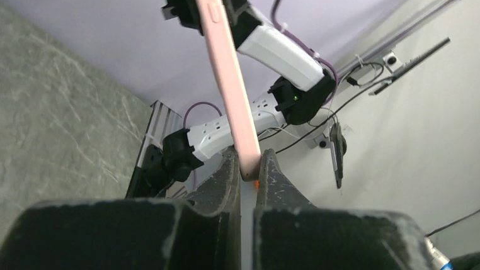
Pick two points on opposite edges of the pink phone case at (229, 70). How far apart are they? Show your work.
Real span ≈ 1.3 cm
Edges: (214, 75), (240, 68)
Span in the image = √((240 − 214)² + (75 − 68)²) = 27 px
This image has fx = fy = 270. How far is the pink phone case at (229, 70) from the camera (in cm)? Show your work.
Depth = focal length × real span ÷ span in the image = 270 × 1.3 ÷ 27 = 13.0 cm
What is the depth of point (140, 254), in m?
0.030
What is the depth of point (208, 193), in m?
0.083
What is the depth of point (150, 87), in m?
0.792
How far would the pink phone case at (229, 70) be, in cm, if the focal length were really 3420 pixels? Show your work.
Depth = focal length × real span ÷ span in the image = 3420 × 1.3 ÷ 27 = 164.7 cm
